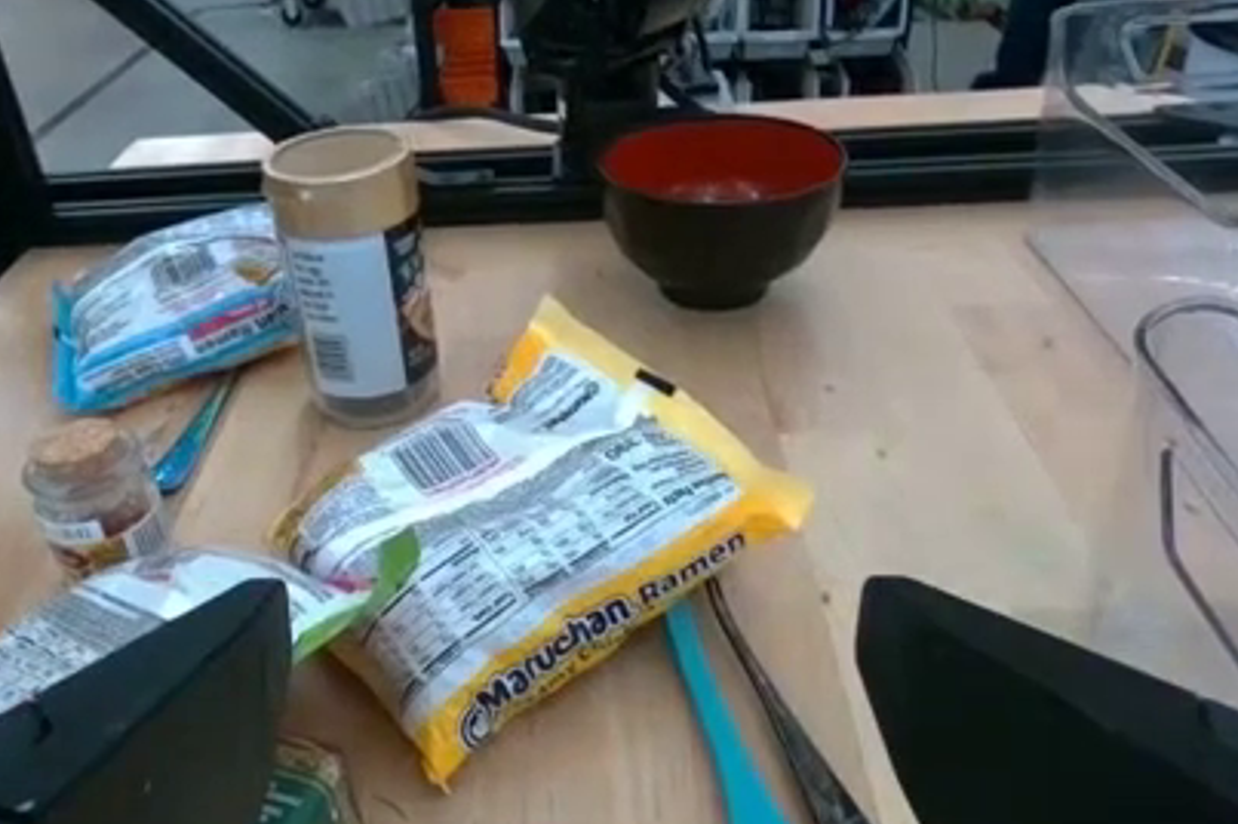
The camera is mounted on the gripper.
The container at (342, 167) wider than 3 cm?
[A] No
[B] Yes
B
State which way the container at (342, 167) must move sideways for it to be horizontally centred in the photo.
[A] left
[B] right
B
